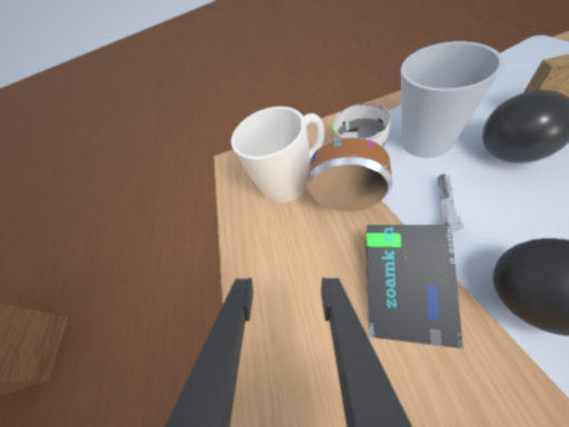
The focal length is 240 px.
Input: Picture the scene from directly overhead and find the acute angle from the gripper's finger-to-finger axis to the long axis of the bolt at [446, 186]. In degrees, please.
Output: About 78 degrees.
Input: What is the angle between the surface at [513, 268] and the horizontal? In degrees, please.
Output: About 63 degrees.
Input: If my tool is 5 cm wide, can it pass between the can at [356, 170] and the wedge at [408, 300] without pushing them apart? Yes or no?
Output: No.
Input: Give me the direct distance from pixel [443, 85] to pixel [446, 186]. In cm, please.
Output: About 12 cm.
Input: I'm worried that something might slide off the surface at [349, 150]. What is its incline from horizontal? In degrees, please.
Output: About 4 degrees.
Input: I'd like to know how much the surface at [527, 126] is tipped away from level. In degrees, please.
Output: About 51 degrees.
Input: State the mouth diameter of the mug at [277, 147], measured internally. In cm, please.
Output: About 8 cm.
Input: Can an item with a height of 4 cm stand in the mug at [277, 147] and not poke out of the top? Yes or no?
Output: Yes.
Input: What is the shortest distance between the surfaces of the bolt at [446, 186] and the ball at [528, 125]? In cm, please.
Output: About 5 cm.
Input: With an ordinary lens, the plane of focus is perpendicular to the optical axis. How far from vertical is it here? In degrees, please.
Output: About 54 degrees.
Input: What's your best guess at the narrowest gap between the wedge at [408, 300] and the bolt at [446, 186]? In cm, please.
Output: About 1 cm.
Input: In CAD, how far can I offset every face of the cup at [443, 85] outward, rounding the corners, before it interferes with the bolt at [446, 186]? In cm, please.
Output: About 4 cm.
